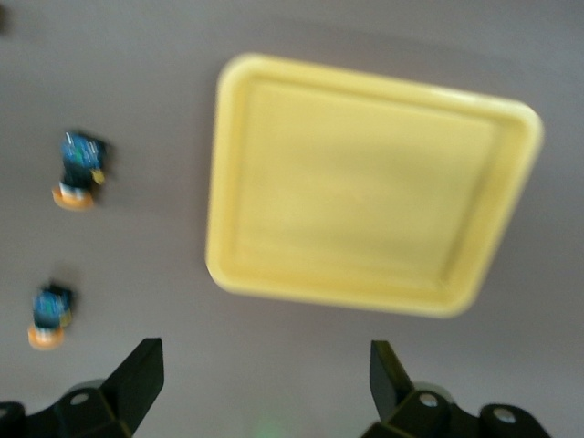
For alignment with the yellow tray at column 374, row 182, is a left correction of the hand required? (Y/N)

N.

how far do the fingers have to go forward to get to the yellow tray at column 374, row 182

0.255m.

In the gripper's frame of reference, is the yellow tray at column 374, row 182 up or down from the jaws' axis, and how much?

Up by 0.074m.

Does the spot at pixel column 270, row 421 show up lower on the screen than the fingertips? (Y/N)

Y.

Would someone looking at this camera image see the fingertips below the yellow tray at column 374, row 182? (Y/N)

Y.

